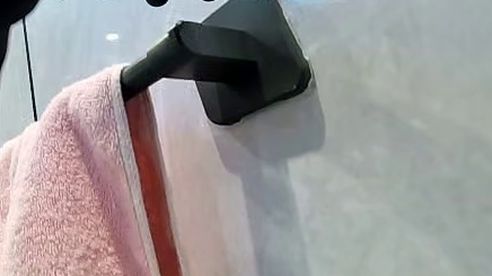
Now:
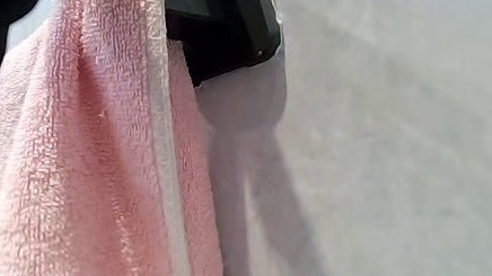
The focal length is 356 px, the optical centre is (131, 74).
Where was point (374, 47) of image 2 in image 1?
[395, 72]
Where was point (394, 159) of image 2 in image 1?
[433, 168]
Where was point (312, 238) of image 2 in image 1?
[370, 253]
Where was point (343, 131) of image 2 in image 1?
[382, 148]
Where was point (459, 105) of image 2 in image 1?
[480, 113]
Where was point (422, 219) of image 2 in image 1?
[468, 220]
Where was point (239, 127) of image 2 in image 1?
[284, 156]
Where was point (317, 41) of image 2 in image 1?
[344, 71]
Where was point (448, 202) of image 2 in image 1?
[488, 201]
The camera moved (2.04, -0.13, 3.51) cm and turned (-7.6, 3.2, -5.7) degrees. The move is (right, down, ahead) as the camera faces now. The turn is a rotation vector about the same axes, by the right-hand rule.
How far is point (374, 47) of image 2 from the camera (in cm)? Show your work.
Match in image 1: (395, 72)
Lens distortion: small
With the camera's turn undone = (395, 72) rotated by (7.6, -3.2, 5.7) degrees = (368, 50)
Shift in x = 368 - 374 = -6 px, too small to triangulate
Depth ~ 19.2 cm
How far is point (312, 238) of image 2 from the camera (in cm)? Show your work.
Match in image 1: (370, 253)
Lens distortion: small
With the camera's turn undone = (370, 253) rotated by (7.6, -3.2, 5.7) degrees = (315, 212)
Shift in y = 212 - 238 = -26 px
Pixels from centre = 212 - 74 = 138 px
Depth = (focal length * move down - pixels from centre * move ahead) / shift = (356 * (-0.13) - 138 * 3.51) / (-26) = (-46.28 - 484.38) / (-26) = -530.66 / (-26) = 20.4 cm
